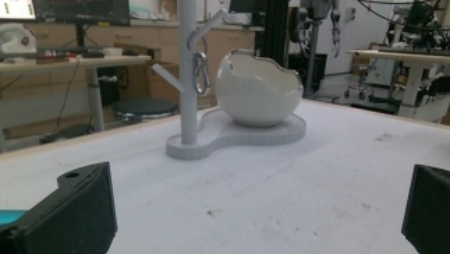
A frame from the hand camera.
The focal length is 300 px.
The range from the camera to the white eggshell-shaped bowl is 40.4 cm.
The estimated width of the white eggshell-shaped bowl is 11.8 cm.
